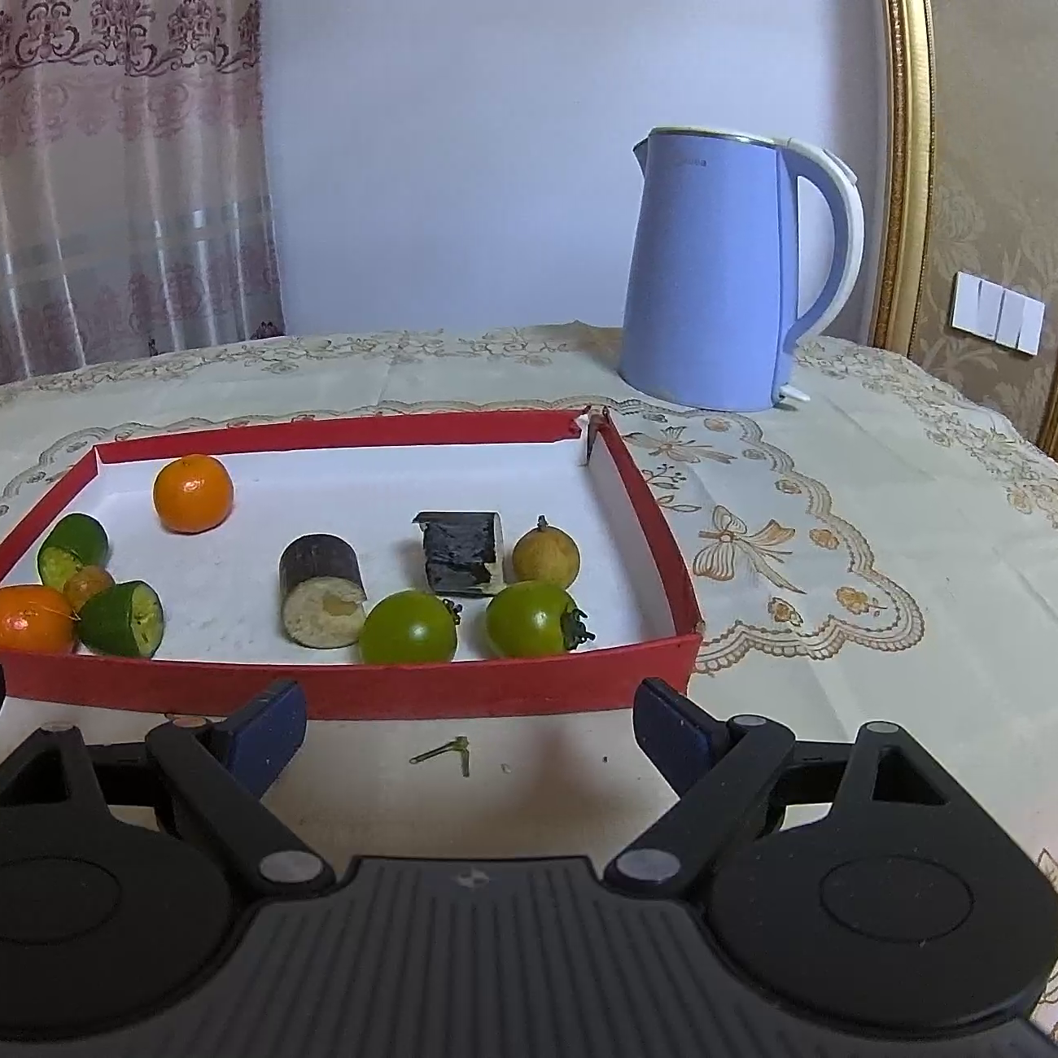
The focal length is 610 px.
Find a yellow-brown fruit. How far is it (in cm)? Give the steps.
Location: (546, 556)
Edges: (513, 547), (580, 556)
Size in the image = √((580 − 513)² + (556 − 547)²) = 68 px
Real size ≈ 2.8 cm
Depth = focal length × real size / size in the image = 610 × 2.8 / 68 = 25.1 cm
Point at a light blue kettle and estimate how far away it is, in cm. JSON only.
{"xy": [729, 269], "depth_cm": 40.5}
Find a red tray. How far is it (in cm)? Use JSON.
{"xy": [477, 690], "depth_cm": 19.3}
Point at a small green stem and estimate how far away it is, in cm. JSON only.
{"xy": [463, 749], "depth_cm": 19.6}
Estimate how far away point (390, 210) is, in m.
1.089
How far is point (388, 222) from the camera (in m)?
1.108
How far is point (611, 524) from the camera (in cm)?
30.1
